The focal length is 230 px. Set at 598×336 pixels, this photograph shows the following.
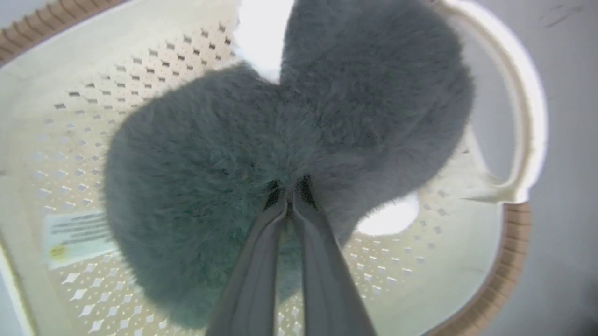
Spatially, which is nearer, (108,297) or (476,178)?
(476,178)

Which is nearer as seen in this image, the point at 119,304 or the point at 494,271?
the point at 494,271

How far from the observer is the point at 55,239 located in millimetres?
151

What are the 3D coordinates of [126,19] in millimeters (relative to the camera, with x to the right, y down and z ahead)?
(-100, -85, 132)

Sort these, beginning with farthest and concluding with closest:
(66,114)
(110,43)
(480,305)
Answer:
(66,114)
(110,43)
(480,305)

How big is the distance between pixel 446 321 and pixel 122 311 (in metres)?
0.22

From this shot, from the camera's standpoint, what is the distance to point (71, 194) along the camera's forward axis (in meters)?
0.17

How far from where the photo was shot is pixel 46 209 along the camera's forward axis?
0.494ft

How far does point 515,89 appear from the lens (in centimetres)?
10.7

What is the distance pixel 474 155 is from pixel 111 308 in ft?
0.89

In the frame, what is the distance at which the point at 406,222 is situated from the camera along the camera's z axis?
194 mm

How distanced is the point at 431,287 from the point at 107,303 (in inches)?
9.00

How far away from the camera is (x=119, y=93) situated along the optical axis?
180 mm

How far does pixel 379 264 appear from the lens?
188mm

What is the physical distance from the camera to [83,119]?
17.5 centimetres

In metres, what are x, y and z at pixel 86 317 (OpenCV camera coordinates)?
(-0.142, 0.107, 0.147)

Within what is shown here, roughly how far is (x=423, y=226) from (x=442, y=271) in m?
0.04

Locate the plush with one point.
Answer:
(210, 167)
